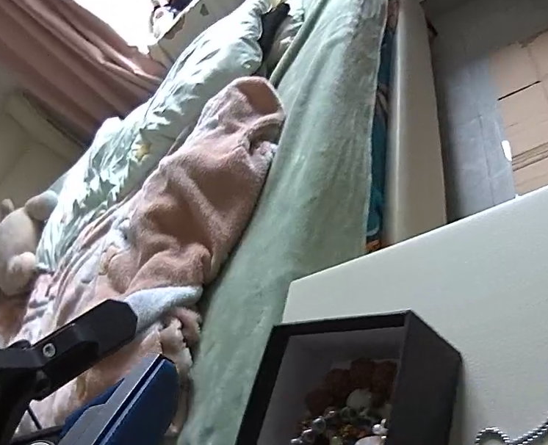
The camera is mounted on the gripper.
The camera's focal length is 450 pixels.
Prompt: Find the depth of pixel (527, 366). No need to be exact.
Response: 20 centimeters

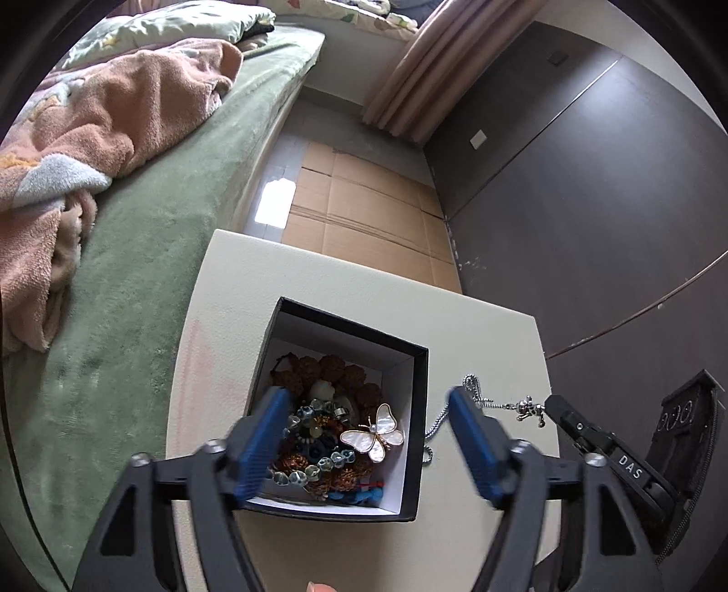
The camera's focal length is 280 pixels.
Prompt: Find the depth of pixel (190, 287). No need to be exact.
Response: 19 centimeters

